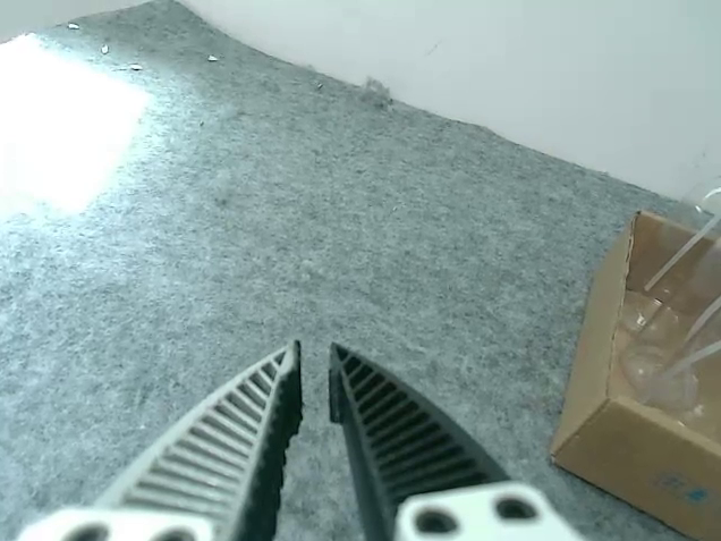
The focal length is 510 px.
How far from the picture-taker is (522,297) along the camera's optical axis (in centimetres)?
27.4

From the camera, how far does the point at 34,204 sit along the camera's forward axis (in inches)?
10.50

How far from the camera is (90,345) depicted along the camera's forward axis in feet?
0.71

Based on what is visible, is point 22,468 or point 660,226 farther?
point 660,226

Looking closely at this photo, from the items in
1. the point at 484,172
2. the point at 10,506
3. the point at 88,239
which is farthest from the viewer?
the point at 484,172

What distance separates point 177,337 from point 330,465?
3.44 inches

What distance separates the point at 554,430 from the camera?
0.730 feet

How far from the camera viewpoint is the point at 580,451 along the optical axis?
0.669 ft

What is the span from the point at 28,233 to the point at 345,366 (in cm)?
21.1

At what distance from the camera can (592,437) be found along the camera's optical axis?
0.651 ft

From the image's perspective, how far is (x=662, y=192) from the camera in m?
0.43

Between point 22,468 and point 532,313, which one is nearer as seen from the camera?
point 22,468

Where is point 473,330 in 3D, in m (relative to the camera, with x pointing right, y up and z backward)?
(0.056, -0.030, -0.253)

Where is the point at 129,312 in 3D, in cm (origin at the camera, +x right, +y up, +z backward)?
(-10.3, -1.9, -23.0)

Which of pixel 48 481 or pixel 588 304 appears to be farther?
pixel 588 304

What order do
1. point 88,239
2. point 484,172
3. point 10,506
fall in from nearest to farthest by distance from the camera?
point 10,506, point 88,239, point 484,172

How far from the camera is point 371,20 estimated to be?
466 millimetres

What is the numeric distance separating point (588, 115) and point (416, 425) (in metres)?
0.41

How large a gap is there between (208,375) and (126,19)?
1.248 ft

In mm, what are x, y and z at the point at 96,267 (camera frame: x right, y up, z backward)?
(-126, 2, -244)

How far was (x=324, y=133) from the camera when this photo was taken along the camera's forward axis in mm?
358

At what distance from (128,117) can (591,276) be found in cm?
30.3

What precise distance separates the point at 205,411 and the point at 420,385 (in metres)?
0.14
